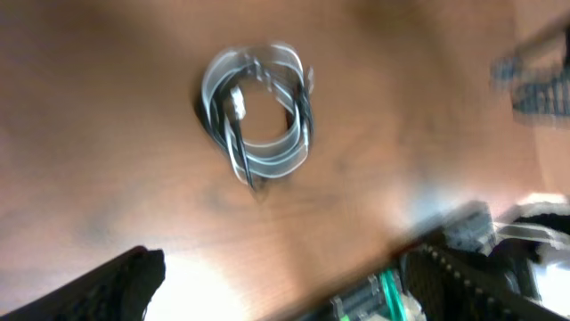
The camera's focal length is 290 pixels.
- What's the camera's distance to pixel (516,134)? Tell me briefly.
- 73.3 cm or so.
- Can you tell me which is farther away, pixel (446,153) or pixel (160,37)? Answer in a sentence.
- I think pixel (446,153).
- How far into the scene is pixel (225,259), counting from the camera? Tell me briefly.
- Around 32.5 cm.
- What's the depth to pixel (385,185)? Tell me briefly.
- Roughly 46.8 cm.
- Pixel (516,134) is how far from pixel (207,163)? Answer in a sentence.
- My estimate is 79.3 cm.
- What is the depth value of pixel (445,102)? Answer in a sentence.
- Pixel (445,102) sits about 58.0 cm away.
- Please tell me the depth of pixel (207,163) as seen from the camera. Answer in a sentence.
- Pixel (207,163) sits about 32.5 cm away.
- Now find how far pixel (446,153) is from pixel (160,37). Answer in a sentence.
- The distance is about 53.0 cm.
